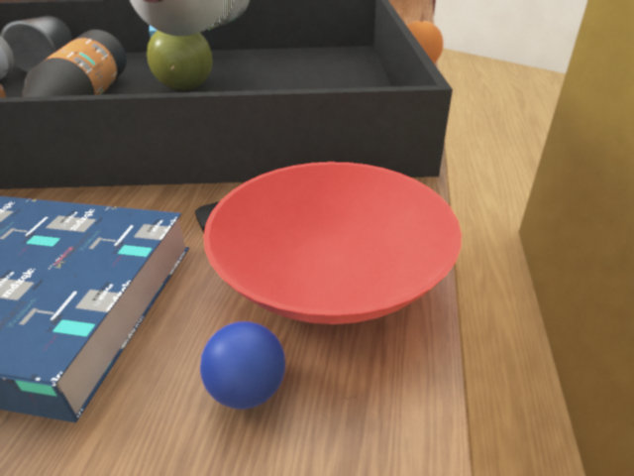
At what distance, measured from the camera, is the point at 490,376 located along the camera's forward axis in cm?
97.9

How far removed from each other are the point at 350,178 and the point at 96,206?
17.5cm

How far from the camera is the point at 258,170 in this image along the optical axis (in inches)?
15.30

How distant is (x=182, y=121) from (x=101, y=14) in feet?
1.437

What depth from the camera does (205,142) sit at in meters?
0.372

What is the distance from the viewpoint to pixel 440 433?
0.212 metres

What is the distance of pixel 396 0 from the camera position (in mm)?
986

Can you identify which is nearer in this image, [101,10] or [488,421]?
[101,10]

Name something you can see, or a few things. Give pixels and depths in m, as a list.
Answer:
- cup (34,42): 0.651 m

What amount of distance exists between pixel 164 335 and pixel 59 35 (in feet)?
1.809

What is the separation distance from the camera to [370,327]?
0.865 feet

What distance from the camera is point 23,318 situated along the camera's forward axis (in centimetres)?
23.4

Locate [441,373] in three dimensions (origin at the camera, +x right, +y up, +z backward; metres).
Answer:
(0.063, -0.069, -0.238)

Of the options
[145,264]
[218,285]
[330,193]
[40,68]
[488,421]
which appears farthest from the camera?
[488,421]

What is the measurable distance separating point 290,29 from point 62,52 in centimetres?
32.1

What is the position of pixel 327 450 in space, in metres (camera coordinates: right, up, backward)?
(0.005, -0.094, -0.207)

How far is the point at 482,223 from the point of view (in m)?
1.414
